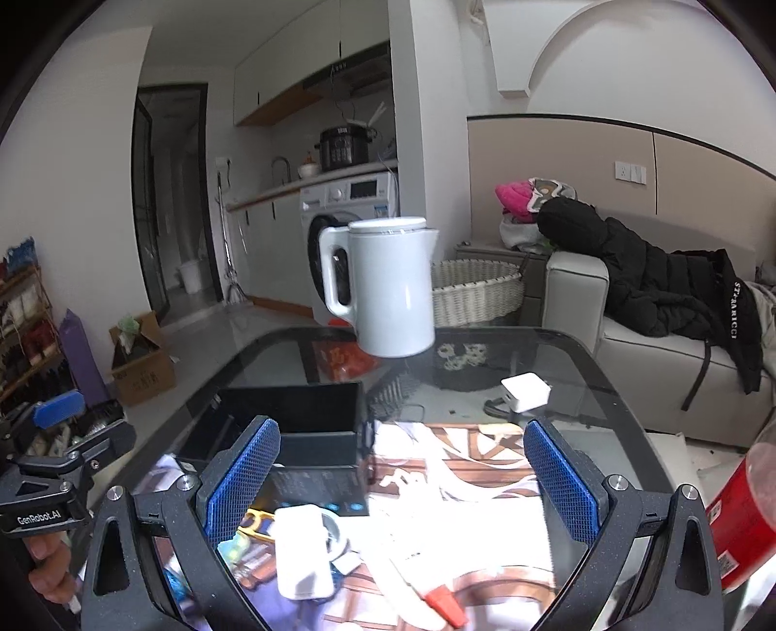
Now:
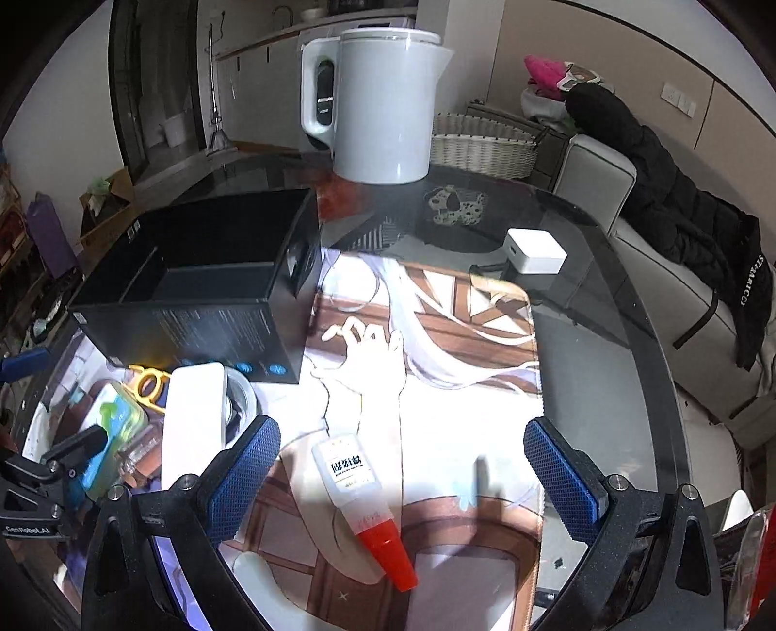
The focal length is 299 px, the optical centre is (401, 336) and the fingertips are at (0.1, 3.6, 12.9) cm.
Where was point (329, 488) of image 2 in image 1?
[402, 573]
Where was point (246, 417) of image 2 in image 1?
[338, 539]
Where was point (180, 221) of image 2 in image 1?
[248, 398]
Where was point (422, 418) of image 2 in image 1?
[458, 525]
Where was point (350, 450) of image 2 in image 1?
[413, 548]
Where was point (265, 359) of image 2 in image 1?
[348, 501]
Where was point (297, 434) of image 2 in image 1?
[374, 545]
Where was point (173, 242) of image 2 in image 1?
[244, 413]
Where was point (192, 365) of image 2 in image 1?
[290, 506]
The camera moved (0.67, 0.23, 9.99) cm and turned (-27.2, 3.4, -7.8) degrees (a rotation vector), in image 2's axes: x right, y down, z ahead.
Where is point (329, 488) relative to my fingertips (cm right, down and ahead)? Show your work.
In image 1: (402, 573)
Lens distortion: too large to triangulate
Depth by eye ~ 12.8 cm
Right of the camera ~ -3.5 cm
Down from the camera ~ 7.4 cm
Offset = (right, down, depth) - fingertips = (-3.5, 7.4, 12.8) - (0.1, 3.6, 12.9) = (-3.6, 3.8, -0.1) cm
Between the fingers? no
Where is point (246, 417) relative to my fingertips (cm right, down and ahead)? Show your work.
In image 1: (338, 539)
Lens distortion: large, but it mostly cancels out here
Without the rotation = (338, 539) rotated by (27.2, -3.4, 7.8) degrees = (317, 365)
Parallax in x = 317 - 246 = 71 px
Pixels from centre = 317 - 401 = -84 px
Depth = (focal length * move right - pixels from centre * move ahead) / parallax = (299 * 0.67 - (-84) * 9.99) / 71 = (200.33 - (-839.16)) / 71 = 1039.49 / 71 = 14.6 cm
Right of the camera ~ -8.7 cm
Down from the camera ~ 4.5 cm
Offset = (right, down, depth) - fingertips = (-8.7, 4.5, 14.6) - (0.1, 3.6, 12.9) = (-8.8, 0.9, 1.7) cm
Between the fingers? no
